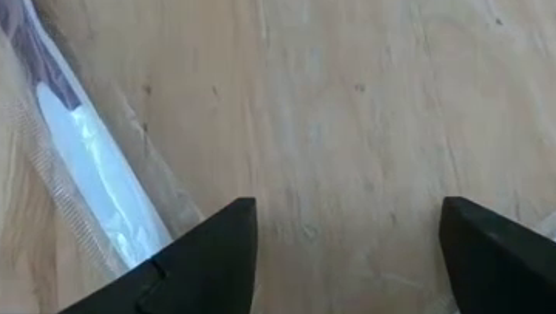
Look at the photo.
**Pixel x=247, y=93 — depth?
1: 12.1 cm 2: 6.9 cm**
1

**Camera-to-pixel x=467, y=99 range?
1: 11.5 cm 2: 3.7 cm 3: 6.5 cm**
1

**Looking at this photo, what's the depth of pixel x=152, y=44?
1: 23.8 cm 2: 85.0 cm 3: 12.6 cm 4: 45.0 cm**
3

